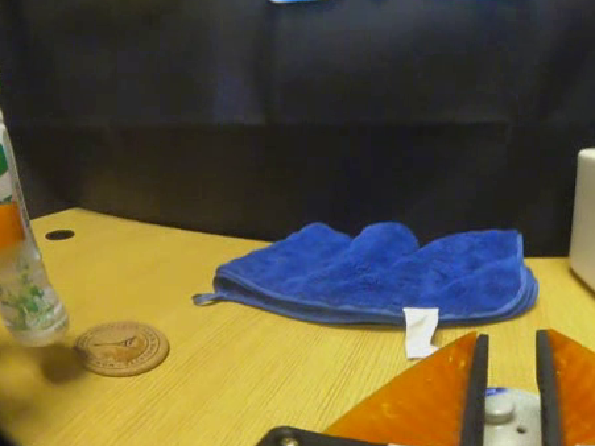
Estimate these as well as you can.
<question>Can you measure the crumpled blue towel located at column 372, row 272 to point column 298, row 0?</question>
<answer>39.3 centimetres</answer>
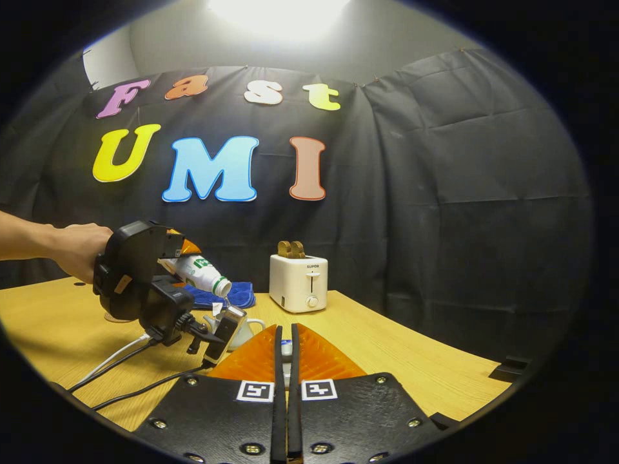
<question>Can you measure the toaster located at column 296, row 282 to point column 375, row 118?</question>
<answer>91.4 centimetres</answer>
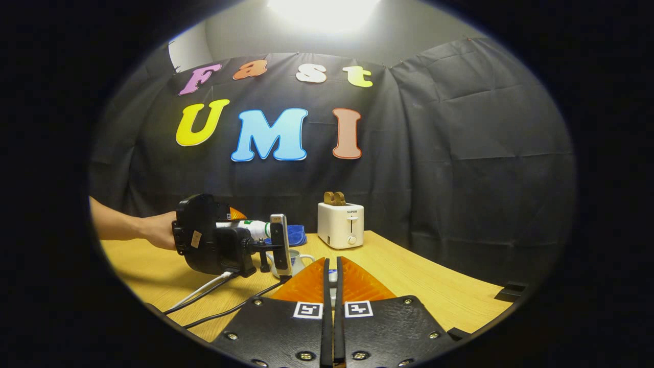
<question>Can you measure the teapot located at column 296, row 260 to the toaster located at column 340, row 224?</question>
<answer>22.8 centimetres</answer>
